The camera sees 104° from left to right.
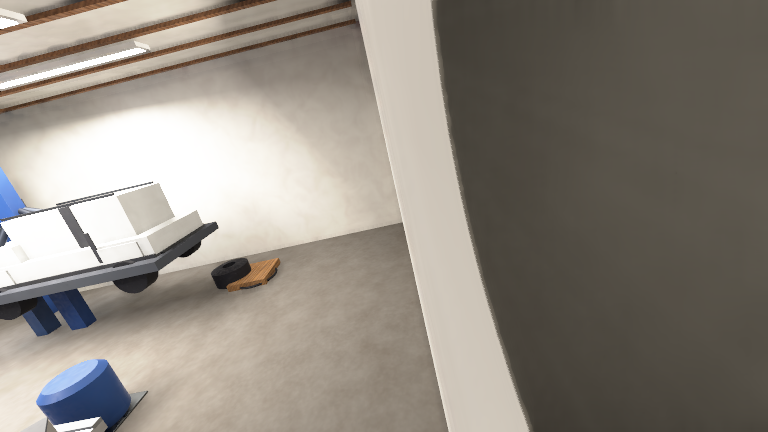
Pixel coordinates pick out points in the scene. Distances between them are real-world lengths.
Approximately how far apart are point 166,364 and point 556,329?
13.813 feet

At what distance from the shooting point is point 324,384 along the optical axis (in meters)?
2.554

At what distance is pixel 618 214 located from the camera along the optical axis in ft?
0.488

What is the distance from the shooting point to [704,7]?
3.66 inches

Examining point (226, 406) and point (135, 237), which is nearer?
point (226, 406)

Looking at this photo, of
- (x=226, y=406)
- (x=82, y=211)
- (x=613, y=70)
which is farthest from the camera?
(x=82, y=211)

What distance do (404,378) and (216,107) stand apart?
5048mm

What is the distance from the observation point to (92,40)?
10.696ft

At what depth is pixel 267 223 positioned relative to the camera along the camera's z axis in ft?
18.851

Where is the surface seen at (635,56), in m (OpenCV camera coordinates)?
(0.100, -0.063, 0.120)

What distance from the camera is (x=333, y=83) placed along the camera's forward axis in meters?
4.990

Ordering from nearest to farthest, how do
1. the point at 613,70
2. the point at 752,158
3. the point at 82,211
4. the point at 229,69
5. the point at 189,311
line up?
the point at 752,158, the point at 613,70, the point at 82,211, the point at 189,311, the point at 229,69

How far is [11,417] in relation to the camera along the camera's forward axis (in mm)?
3038

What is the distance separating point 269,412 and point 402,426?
1.098m

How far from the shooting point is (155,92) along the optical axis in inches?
196.55

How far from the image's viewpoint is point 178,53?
4268 mm

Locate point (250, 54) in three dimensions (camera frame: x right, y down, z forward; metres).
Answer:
(-2.124, -2.570, 4.837)

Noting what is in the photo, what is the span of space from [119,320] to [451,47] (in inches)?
238.36

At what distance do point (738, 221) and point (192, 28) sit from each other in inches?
185.88

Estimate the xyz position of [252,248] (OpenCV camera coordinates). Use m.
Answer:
(-2.554, 0.631, 5.905)

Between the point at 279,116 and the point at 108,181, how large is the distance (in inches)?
132.17

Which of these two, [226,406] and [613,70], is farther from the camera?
[226,406]
